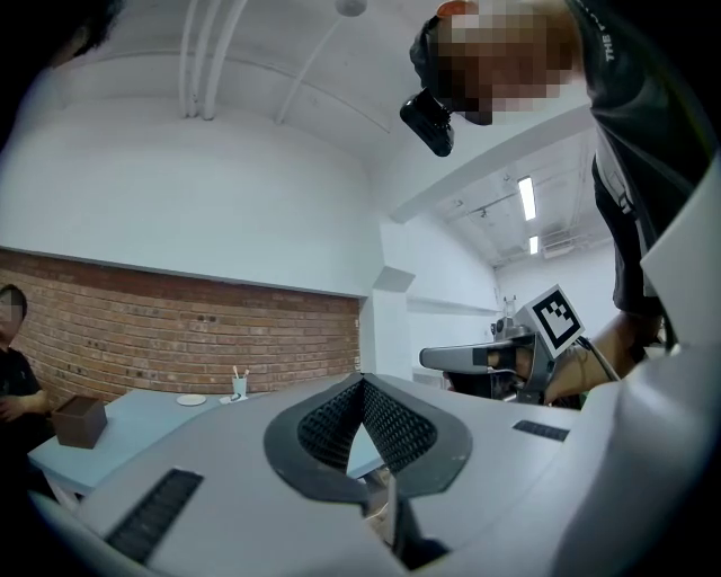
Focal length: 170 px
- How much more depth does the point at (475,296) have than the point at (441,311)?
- 0.76 m
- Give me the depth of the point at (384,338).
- 1.30 m
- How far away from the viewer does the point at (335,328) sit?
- 1.29 m
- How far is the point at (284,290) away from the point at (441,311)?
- 2.05 m
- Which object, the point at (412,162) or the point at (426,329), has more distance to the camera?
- the point at (426,329)
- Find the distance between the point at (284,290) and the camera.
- 1.12 m
